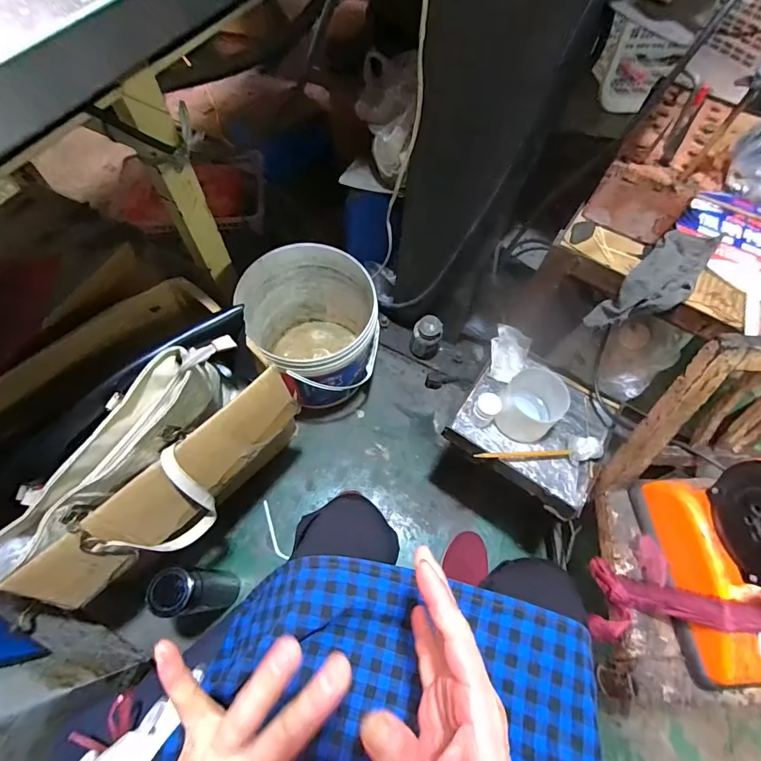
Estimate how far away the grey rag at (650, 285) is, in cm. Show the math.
Endpoints: (583, 323), (718, 238)
Real size ≈ 20.8 cm
Size in pixels = sqrt((718 - 583)^2 + (323 - 238)^2) = 160 px
Focal length ≈ 410 px
Distance from the camera = focal length * real size / size in pixels = 410 * 20.8 / 160 = 53.3 cm
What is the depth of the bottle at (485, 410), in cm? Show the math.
Endpoints: (486, 392), (486, 426)
Real size ≈ 5.3 cm
Size in pixels = 426 - 392 = 34 px
Distance from the camera = focal length * real size / size in pixels = 410 * 5.3 / 34 = 63.9 cm
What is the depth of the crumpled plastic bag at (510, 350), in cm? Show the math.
Endpoints: (506, 325), (506, 383)
Real size ≈ 10.0 cm
Size in pixels = 383 - 325 = 58 px
Distance from the camera = focal length * real size / size in pixels = 410 * 10.0 / 58 = 70.7 cm
